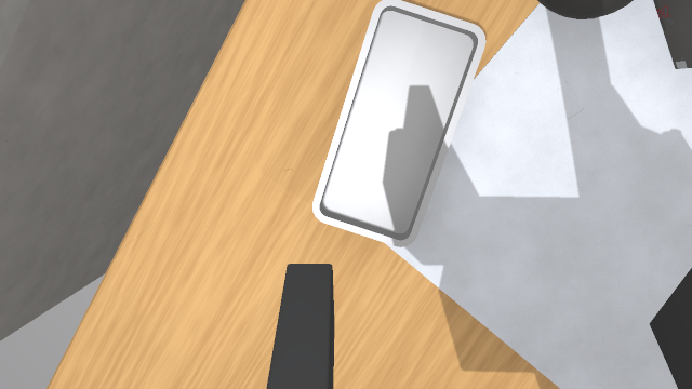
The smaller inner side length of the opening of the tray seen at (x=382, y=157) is 6.3 centimeters.
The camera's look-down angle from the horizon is 79°.
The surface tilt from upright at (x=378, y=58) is 90°.
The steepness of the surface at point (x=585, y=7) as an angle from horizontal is 67°.
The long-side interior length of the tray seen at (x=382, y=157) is 14.0 centimeters.
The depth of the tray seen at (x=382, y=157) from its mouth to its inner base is 1.8 centimeters.
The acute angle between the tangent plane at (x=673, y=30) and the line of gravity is 0°.
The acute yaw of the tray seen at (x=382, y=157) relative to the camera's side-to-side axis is 72°.
